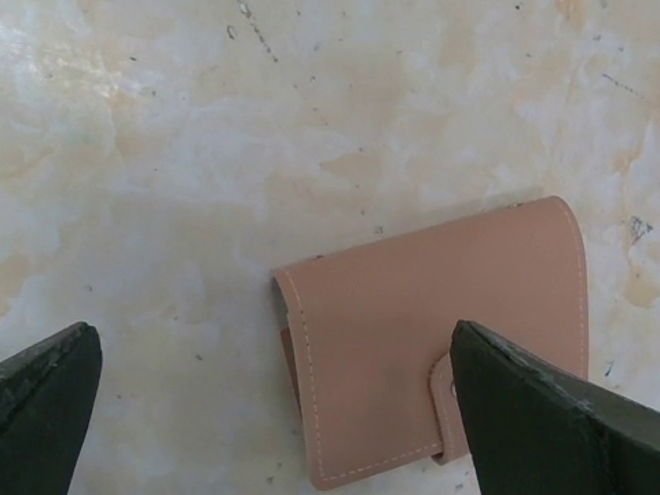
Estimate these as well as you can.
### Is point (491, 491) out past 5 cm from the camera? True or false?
true

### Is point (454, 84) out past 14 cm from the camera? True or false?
true

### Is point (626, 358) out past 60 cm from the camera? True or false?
false

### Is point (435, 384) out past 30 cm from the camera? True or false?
false

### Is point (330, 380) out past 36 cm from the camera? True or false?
false

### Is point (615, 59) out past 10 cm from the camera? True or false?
true

